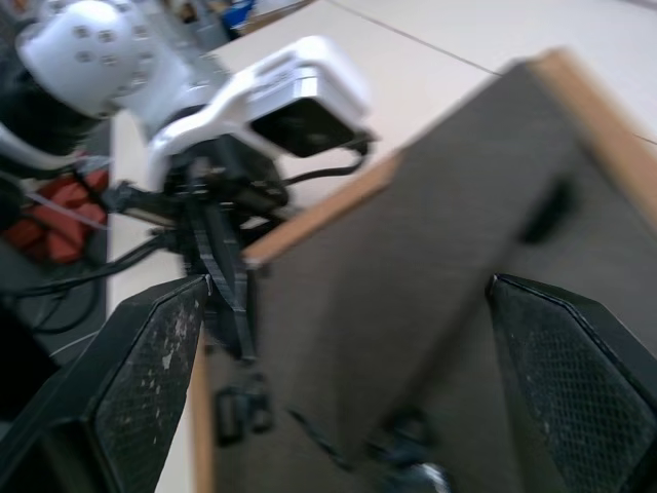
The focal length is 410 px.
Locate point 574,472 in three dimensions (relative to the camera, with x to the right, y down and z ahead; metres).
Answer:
(0.044, 0.040, 0.070)

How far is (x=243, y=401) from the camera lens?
15.4cm

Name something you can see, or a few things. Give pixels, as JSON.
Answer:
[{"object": "board", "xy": [431, 287]}]

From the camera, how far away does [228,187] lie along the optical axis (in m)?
0.179

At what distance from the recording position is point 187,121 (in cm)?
18.0

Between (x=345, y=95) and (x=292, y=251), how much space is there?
2.68 inches

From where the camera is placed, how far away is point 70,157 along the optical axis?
0.791ft

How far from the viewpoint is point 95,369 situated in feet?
0.200

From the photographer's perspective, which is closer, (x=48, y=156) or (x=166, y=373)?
(x=166, y=373)

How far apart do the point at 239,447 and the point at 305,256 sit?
0.249ft

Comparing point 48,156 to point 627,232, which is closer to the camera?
point 627,232

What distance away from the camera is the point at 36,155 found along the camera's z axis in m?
0.227

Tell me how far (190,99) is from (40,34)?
70 millimetres

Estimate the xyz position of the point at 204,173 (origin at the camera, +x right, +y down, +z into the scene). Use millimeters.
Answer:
(-52, -32, 177)

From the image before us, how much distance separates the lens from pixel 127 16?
0.604 feet

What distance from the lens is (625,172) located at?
11.7 centimetres

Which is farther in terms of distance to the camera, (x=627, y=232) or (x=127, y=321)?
(x=627, y=232)
